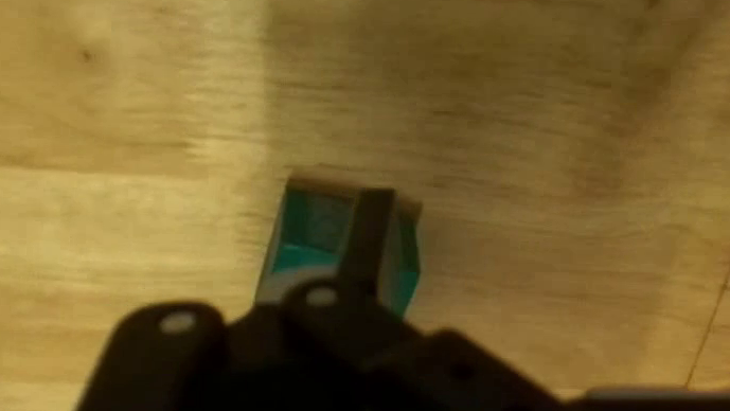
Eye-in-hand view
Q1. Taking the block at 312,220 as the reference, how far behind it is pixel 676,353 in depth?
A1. 4.0 centimeters.

